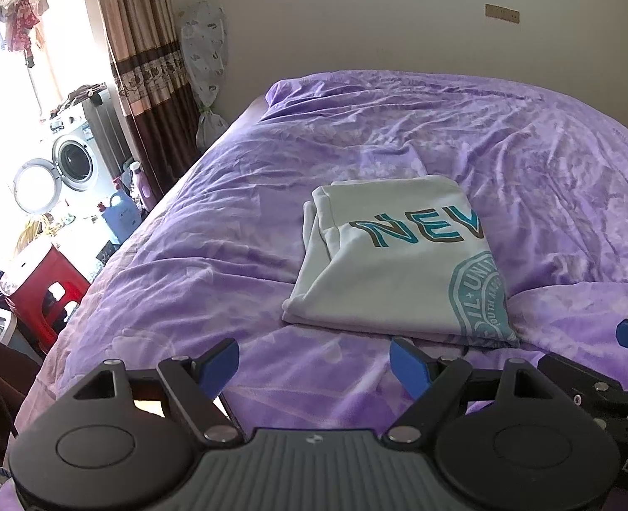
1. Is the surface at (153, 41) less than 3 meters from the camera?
yes
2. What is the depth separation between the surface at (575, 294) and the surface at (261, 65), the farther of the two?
1.549 meters
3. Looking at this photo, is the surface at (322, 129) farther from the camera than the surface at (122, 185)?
no
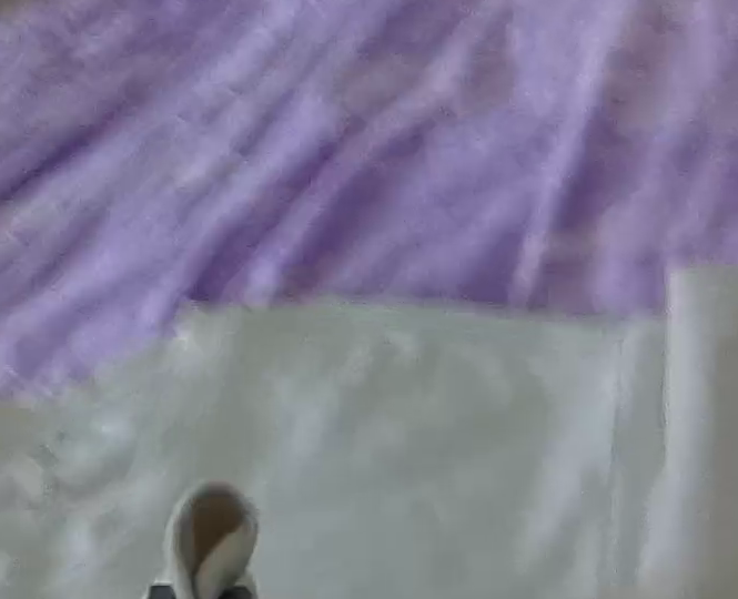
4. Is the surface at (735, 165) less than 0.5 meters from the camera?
yes
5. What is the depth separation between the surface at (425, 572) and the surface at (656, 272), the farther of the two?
0.047 meters
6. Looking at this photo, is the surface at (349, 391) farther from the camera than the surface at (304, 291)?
no
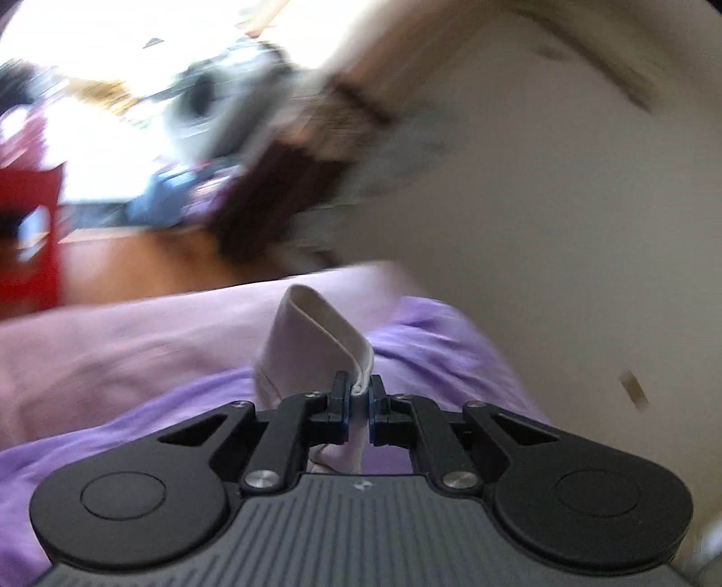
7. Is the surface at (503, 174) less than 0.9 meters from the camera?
no
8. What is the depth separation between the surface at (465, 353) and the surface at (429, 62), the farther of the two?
0.584 meters
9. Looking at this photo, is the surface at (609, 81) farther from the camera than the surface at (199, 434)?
yes
